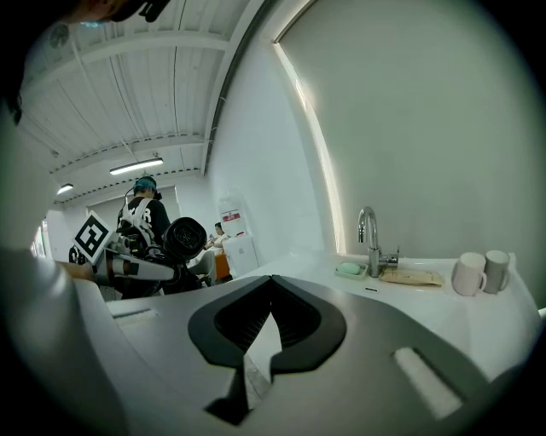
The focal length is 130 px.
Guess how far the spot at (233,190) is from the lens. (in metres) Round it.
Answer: It's about 1.41 metres away.
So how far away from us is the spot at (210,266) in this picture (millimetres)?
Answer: It's about 1203 millimetres away.
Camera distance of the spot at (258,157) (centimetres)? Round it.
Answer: Estimated at 95 centimetres.
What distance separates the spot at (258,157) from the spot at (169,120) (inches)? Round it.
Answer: It comes to 74 inches.
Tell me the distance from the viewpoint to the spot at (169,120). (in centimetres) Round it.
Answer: The camera is 140 centimetres from the spot at (169,120).
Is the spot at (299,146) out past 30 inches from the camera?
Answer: Nope
